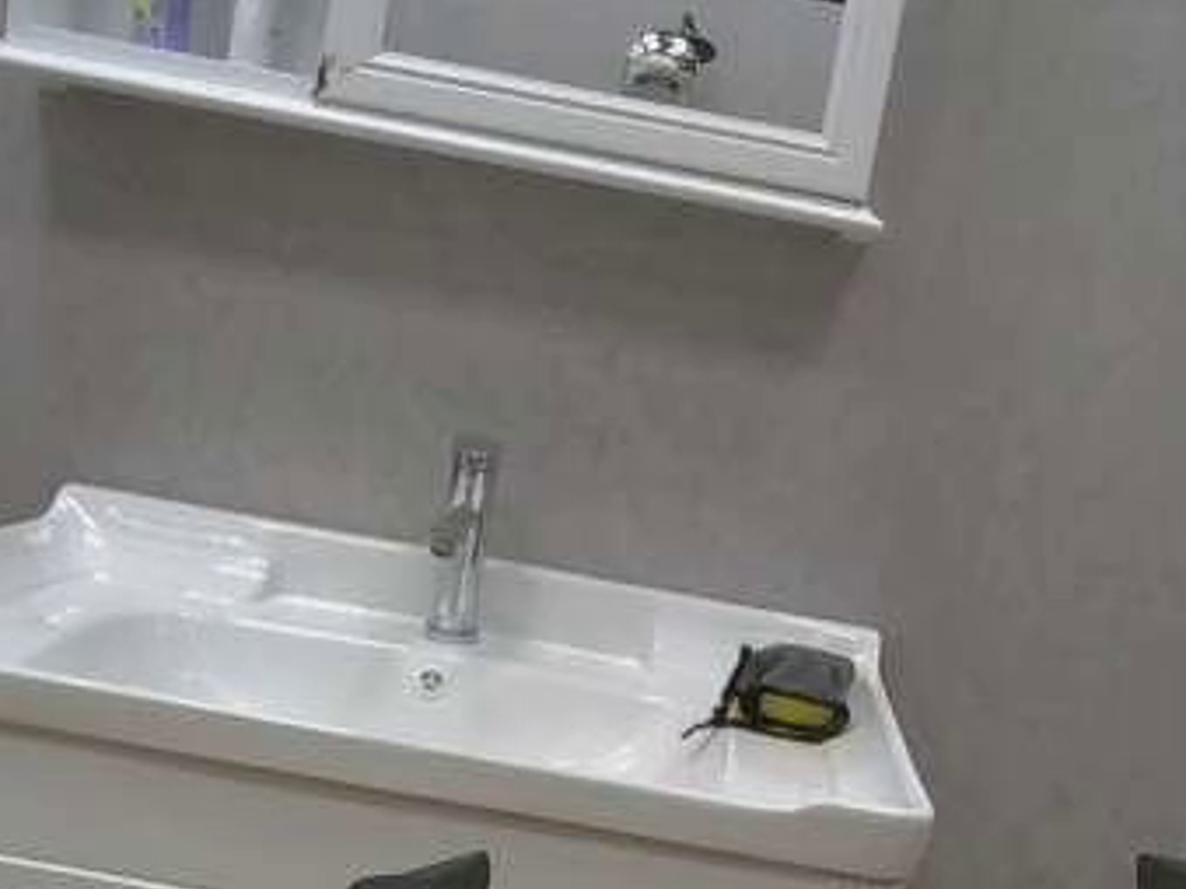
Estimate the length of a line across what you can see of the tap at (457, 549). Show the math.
Real size ≈ 19.1 cm
Edge pixels: (446, 642), (471, 440)
Size in pixels = √((471 − 446)² + (642 − 440)²) = 204 px
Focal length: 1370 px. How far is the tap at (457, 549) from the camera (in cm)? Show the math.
Depth = focal length × real size / size in pixels = 1370 × 19.1 / 204 = 128.3 cm
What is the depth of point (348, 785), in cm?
89.4
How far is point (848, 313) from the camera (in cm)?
130.6
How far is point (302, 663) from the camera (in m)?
1.22
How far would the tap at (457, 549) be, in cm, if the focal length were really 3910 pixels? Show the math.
Depth = focal length × real size / size in pixels = 3910 × 19.1 / 204 = 366.1 cm
